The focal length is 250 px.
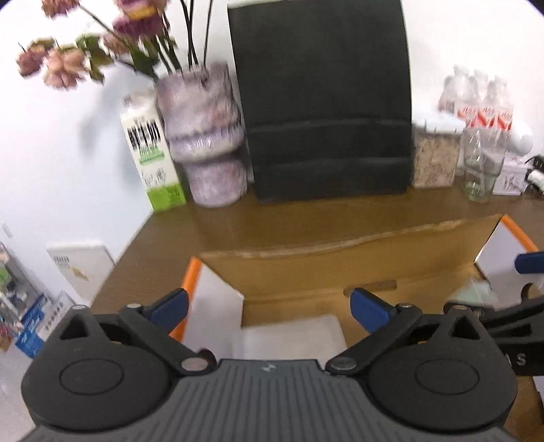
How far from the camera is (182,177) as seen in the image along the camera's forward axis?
1.510 feet

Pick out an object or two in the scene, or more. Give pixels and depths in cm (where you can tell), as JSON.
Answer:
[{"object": "open cardboard box", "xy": [306, 258], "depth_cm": 22.5}, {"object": "clear plastic swab box", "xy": [289, 335]}]

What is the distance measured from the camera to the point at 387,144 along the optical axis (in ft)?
1.138

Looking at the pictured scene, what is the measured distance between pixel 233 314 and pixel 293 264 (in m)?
0.074

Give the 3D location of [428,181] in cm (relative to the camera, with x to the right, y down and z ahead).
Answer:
(27.9, -8.1, 38.0)

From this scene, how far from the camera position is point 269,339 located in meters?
0.178

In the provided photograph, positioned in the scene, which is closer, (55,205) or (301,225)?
(301,225)

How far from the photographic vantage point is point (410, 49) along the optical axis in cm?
33.5

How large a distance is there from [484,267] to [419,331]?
0.755 feet

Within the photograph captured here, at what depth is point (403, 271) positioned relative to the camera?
23.9 centimetres

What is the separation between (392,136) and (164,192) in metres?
0.416

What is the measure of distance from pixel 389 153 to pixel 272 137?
0.183 meters

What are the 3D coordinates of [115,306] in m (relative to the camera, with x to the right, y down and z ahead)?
(-0.206, 0.105, 0.282)

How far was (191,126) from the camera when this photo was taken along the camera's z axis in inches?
13.75

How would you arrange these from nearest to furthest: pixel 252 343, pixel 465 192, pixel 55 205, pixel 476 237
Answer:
1. pixel 252 343
2. pixel 476 237
3. pixel 465 192
4. pixel 55 205

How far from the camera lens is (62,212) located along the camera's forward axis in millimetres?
655

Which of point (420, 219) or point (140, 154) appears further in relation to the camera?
point (140, 154)

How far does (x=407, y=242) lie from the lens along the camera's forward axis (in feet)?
0.709
